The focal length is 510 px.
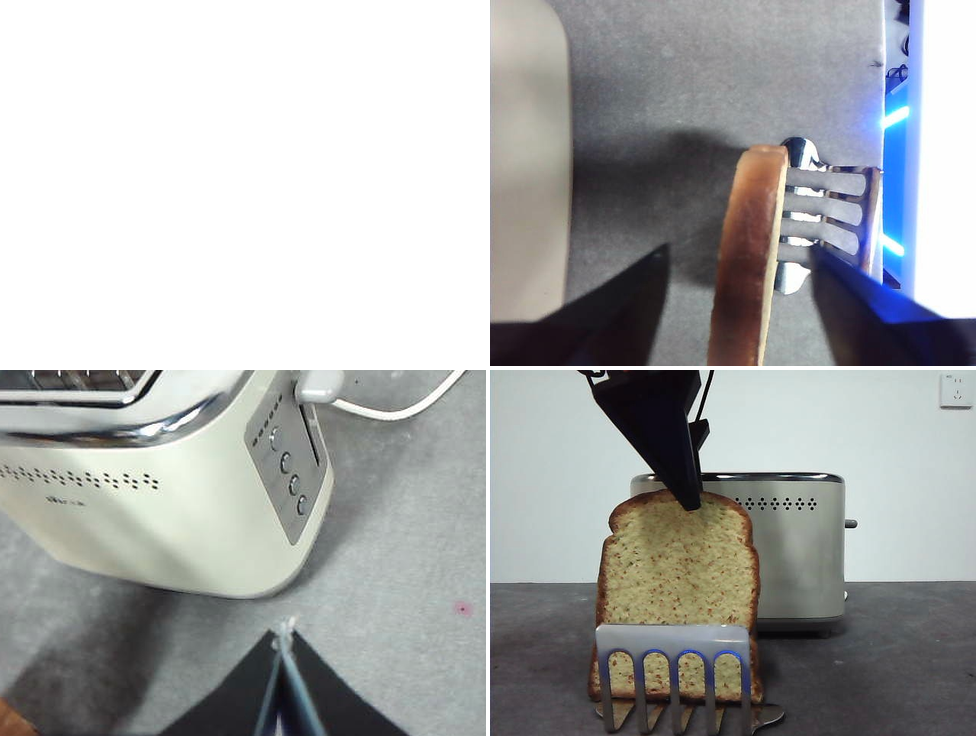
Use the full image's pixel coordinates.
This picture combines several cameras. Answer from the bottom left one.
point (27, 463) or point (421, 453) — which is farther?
point (421, 453)

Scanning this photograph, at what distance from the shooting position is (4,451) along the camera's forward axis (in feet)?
1.040

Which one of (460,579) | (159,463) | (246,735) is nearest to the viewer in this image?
(246,735)

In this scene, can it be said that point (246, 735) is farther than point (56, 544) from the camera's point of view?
No

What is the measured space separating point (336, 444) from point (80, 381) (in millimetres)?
227

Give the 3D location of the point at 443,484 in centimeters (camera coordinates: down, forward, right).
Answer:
(-5.5, 40.2, 16.1)

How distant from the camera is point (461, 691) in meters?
0.309

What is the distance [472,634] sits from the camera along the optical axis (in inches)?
12.82

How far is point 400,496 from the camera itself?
40.9cm

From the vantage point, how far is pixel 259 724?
0.086m

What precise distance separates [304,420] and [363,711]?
0.276m

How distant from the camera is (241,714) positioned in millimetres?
88

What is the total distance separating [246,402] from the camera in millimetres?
276

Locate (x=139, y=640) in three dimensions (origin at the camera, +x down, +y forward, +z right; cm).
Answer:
(6.9, 41.6, -8.0)

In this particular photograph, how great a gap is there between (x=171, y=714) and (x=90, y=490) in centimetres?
16.4

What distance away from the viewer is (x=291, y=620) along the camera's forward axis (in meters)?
0.378

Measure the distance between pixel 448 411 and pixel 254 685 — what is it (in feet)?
1.379
